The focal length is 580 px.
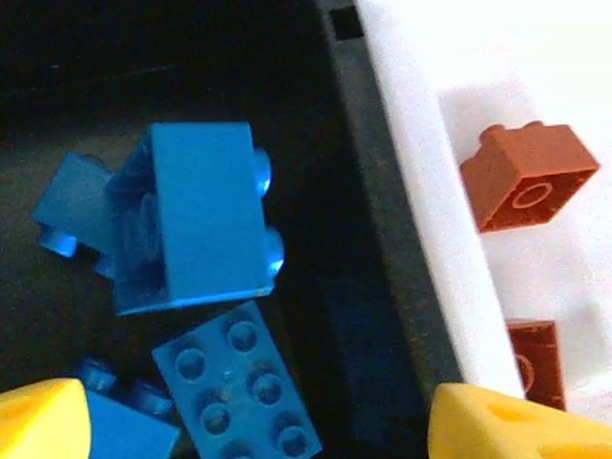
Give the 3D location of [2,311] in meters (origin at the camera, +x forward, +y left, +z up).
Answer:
(0.159, 0.087, -0.024)

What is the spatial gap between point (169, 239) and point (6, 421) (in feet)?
0.12

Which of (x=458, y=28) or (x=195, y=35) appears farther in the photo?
(x=458, y=28)

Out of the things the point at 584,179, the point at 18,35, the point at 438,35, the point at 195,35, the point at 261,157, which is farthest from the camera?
the point at 438,35

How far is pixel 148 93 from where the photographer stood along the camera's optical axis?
17.8 cm

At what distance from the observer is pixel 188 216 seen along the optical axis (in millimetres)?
98

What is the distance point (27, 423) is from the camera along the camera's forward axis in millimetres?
73

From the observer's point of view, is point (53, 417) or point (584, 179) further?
point (584, 179)

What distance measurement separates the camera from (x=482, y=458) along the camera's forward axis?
0.08 meters

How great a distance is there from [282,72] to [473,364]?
0.08 meters

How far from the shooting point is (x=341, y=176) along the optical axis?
0.12 m

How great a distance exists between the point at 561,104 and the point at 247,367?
0.540 ft

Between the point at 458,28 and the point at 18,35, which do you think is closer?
the point at 18,35

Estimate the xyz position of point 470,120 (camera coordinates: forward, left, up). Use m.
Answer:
(0.218, -0.061, 0.040)

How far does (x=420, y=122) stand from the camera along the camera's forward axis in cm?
12.2

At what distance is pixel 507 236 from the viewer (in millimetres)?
218

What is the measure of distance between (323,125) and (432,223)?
0.03 metres

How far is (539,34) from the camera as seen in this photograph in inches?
9.22

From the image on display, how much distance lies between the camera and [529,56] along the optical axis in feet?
0.76

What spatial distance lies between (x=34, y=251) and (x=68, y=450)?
9.4 centimetres

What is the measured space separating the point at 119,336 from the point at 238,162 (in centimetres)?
9.1

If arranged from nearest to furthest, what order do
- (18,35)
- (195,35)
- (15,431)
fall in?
1. (15,431)
2. (18,35)
3. (195,35)

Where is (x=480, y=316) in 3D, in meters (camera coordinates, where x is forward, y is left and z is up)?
(0.122, -0.035, -0.018)
